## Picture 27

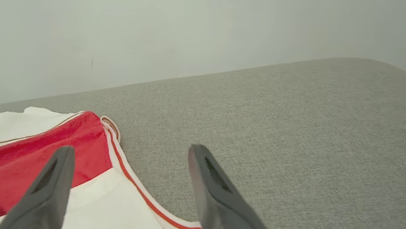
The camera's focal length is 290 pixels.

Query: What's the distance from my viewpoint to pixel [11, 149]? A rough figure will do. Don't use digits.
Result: twenty-six centimetres
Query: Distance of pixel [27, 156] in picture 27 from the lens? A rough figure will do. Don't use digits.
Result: twenty-five centimetres
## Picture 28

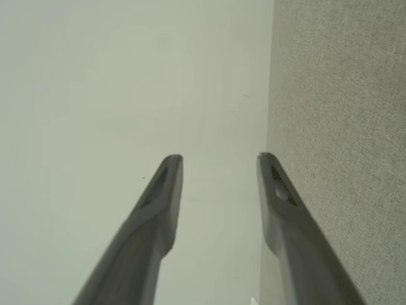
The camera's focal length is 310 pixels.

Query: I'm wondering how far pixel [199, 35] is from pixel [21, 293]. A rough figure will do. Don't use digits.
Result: seventy-one centimetres
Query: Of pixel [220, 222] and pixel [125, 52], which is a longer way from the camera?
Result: pixel [220, 222]
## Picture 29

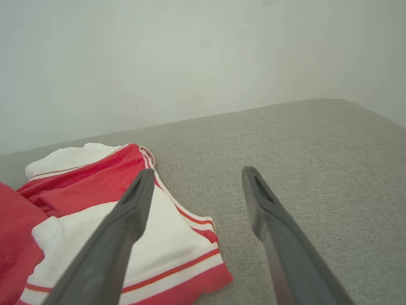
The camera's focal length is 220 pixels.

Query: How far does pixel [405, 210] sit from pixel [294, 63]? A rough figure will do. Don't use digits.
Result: fifty-two centimetres
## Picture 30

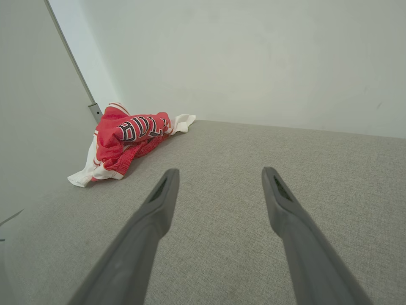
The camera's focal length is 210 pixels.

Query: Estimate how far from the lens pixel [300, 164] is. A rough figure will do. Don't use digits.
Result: twenty-eight centimetres
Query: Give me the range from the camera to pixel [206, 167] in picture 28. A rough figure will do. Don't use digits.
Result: sixty-three centimetres
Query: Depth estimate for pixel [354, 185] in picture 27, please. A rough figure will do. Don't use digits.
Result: twenty-four centimetres
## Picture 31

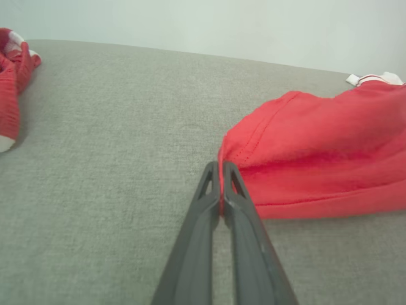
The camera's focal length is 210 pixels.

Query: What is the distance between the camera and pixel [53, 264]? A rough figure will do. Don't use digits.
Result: eleven centimetres
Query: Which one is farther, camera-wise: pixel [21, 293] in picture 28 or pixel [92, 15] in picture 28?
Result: pixel [21, 293] in picture 28
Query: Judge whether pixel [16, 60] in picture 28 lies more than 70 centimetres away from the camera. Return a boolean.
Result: false
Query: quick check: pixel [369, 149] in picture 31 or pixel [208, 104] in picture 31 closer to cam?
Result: pixel [369, 149] in picture 31
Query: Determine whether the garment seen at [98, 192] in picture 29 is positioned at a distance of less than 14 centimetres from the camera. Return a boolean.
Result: false
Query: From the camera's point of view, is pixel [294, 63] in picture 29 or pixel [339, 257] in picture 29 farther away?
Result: pixel [294, 63] in picture 29
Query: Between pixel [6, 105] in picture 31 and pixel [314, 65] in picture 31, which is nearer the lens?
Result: pixel [6, 105] in picture 31
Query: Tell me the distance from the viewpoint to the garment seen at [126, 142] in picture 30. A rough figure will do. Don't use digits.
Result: forty-two centimetres
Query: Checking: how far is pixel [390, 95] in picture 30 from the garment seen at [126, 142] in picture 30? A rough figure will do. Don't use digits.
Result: fifty-eight centimetres
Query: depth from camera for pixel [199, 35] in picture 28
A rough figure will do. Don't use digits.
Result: fifty-seven centimetres
